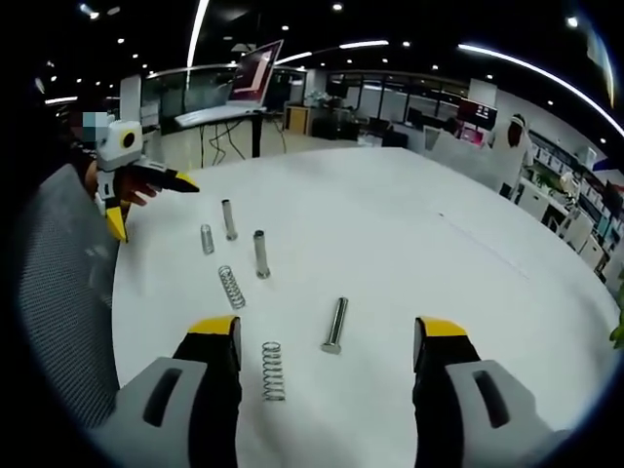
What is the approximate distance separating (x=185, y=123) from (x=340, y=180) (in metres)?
0.45

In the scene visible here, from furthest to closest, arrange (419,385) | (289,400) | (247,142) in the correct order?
(247,142), (289,400), (419,385)

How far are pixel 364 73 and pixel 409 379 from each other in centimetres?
585.7

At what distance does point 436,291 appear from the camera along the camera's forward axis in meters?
0.23

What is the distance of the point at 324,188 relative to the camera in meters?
0.44

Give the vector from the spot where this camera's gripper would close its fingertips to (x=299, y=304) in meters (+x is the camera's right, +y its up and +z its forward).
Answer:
(-0.024, -0.014, 0.076)

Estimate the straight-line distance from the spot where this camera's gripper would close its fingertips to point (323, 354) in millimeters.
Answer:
58

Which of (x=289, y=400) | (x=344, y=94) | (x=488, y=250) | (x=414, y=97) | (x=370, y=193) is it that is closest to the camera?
(x=289, y=400)

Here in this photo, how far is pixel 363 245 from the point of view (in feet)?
0.96

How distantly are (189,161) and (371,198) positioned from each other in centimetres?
307.1

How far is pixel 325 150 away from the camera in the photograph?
28.79 inches

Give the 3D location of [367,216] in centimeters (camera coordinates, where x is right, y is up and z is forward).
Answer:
(8.4, 2.4, 35.9)

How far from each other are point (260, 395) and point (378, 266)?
0.20 meters

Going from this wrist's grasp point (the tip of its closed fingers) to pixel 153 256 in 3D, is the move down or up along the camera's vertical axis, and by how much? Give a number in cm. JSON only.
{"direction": "up", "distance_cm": 2.5}

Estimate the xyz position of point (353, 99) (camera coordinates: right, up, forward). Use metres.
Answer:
(0.890, 3.425, 4.605)

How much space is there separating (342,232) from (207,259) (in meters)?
0.20

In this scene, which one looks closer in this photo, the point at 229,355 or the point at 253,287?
the point at 229,355

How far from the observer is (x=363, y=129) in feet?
14.75

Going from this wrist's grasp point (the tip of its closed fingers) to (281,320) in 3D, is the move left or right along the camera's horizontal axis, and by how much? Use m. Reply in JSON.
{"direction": "left", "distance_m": 0.041}

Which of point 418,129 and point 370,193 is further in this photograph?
point 418,129

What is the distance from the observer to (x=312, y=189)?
17.02 inches

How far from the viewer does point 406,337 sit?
6.89 inches

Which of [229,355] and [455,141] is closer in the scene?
[229,355]

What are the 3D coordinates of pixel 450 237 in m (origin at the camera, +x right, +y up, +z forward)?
(0.249, -0.013, 0.337)

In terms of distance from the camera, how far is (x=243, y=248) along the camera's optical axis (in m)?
0.26

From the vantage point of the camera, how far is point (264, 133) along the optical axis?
4140mm

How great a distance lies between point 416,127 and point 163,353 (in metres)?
4.89
